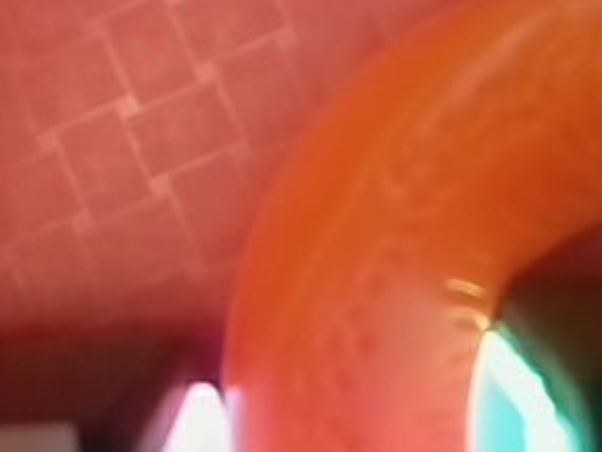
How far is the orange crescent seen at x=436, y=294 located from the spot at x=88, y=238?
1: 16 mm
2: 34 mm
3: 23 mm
2
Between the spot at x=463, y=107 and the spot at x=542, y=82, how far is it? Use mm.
8 mm
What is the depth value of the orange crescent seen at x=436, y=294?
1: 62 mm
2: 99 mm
1
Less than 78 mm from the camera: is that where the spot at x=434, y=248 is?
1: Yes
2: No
1
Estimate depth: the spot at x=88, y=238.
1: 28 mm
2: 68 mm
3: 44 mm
2
